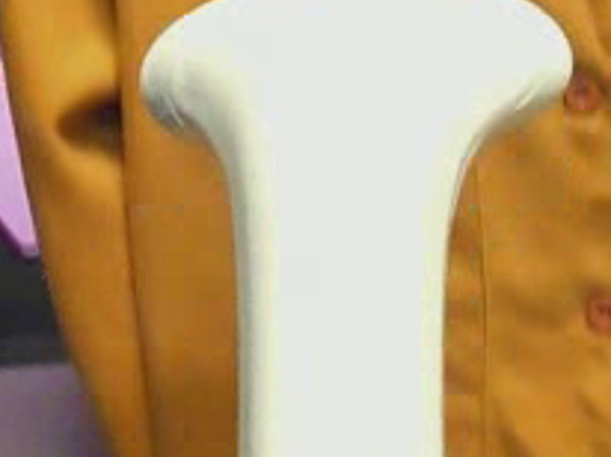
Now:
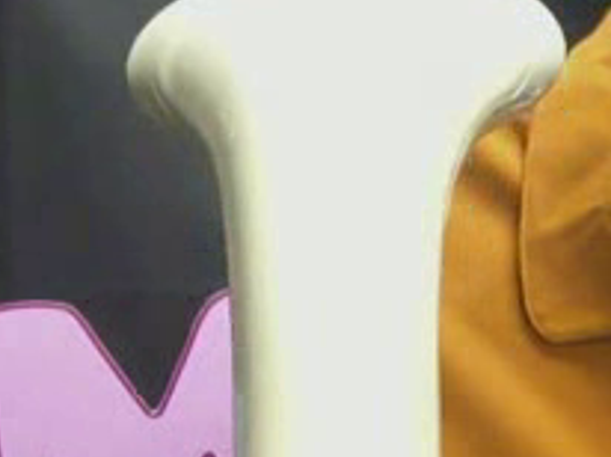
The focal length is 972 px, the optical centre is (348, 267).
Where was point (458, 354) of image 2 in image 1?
out of view
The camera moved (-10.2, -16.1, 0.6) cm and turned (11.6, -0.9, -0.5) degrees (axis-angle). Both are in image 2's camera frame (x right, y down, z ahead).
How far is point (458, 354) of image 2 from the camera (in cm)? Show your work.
Same point in image 1: out of view, so can't triangulate
Depth by eye ≈ 37.8 cm
